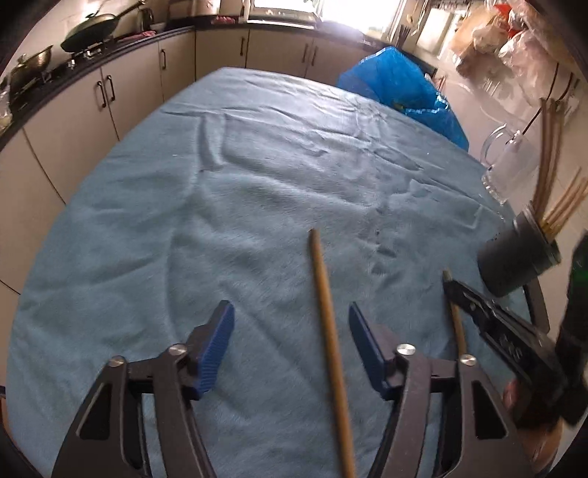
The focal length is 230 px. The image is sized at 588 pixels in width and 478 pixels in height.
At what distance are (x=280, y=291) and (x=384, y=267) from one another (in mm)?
89

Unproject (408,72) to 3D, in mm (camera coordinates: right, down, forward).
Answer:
(358, -532, 470)

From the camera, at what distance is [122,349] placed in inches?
4.11

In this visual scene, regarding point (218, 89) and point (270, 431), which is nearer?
point (270, 431)

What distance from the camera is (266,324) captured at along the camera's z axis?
0.446 ft

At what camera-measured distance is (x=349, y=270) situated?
0.168m

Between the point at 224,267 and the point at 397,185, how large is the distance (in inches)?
8.23

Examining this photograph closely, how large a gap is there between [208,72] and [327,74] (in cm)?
75.5

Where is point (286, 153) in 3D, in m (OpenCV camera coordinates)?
(-0.006, -0.097, 0.224)

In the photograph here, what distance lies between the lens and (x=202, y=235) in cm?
15.8

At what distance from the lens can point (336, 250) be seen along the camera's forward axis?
0.175 metres

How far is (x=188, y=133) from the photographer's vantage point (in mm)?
217

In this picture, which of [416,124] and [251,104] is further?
[416,124]

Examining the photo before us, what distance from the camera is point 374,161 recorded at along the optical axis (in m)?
0.251

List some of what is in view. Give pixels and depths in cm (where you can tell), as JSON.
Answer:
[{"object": "blue-cloth table", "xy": [257, 176], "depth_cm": 19.9}, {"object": "blue plastic bag", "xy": [401, 92], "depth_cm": 53.6}, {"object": "clear glass jug", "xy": [511, 169]}, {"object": "holder", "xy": [514, 264]}]

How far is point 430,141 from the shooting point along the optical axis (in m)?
0.344

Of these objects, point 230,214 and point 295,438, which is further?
point 230,214

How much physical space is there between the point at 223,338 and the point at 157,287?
6.9 cm
